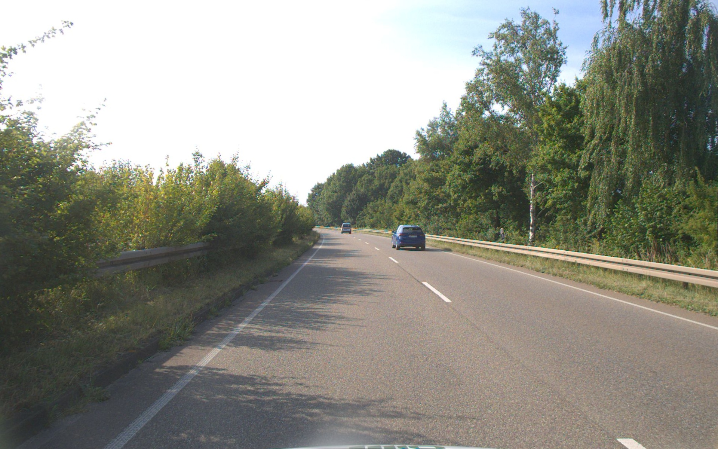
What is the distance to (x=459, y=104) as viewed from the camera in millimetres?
33884

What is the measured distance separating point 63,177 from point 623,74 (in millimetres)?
18848

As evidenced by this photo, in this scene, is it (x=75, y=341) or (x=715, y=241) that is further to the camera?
(x=715, y=241)

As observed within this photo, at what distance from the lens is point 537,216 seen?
112 feet

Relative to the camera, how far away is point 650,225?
1987 centimetres

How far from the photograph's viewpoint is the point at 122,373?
6.03 metres

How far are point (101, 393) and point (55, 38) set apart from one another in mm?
2844

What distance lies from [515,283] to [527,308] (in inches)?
188

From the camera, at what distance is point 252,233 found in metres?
18.0

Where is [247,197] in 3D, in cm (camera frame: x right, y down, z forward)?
(-351, -66, 1806)

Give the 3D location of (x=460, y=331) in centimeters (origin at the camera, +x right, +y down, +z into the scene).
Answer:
(139, 153, 877)

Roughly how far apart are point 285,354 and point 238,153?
13873mm

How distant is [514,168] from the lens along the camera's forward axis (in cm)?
3975

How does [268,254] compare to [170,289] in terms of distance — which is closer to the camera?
[170,289]

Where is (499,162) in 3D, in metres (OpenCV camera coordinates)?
(7.72, -3.16, 34.56)

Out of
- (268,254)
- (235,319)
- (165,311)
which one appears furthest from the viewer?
(268,254)

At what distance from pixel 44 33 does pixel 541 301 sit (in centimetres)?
1015

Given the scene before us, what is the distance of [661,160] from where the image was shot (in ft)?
70.6

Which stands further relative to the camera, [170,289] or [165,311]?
[170,289]

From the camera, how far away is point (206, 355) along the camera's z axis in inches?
278

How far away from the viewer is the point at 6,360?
5526 millimetres

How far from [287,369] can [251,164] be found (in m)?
15.2

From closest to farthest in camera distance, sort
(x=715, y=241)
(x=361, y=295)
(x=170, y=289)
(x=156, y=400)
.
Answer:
(x=156, y=400) < (x=170, y=289) < (x=361, y=295) < (x=715, y=241)
